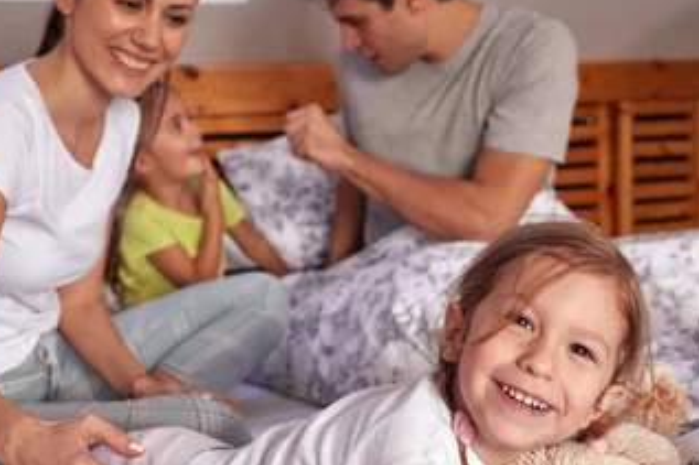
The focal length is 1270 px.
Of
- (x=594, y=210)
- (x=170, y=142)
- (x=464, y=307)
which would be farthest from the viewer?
(x=594, y=210)

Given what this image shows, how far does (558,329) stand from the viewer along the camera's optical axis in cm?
114

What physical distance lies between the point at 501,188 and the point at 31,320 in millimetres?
786

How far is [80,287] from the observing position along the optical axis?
1711mm

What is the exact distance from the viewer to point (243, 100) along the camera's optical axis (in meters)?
2.71

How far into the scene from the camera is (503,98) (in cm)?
212

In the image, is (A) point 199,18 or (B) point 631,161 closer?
(A) point 199,18

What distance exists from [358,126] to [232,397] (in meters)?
0.67

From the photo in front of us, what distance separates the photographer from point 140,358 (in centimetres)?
185

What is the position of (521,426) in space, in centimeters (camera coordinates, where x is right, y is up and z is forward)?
(15, -17, 112)

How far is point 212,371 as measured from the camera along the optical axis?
6.05 ft

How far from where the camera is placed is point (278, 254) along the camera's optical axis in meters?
2.47

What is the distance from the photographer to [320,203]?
2494mm

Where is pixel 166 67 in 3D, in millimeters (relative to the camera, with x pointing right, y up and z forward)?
(-235, 212, 1626)

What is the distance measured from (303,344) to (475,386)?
0.82 metres

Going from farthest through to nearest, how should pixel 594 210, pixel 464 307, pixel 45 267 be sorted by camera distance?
1. pixel 594 210
2. pixel 45 267
3. pixel 464 307

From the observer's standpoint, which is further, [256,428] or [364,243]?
[364,243]

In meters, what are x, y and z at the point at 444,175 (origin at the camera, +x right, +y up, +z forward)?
(0.16, 0.10, 2.20)

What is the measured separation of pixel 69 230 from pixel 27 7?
2.91 feet

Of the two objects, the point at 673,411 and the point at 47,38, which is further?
the point at 47,38

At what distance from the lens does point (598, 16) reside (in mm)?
3090

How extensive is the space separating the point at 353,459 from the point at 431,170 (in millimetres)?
1167

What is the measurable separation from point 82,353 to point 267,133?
113 cm
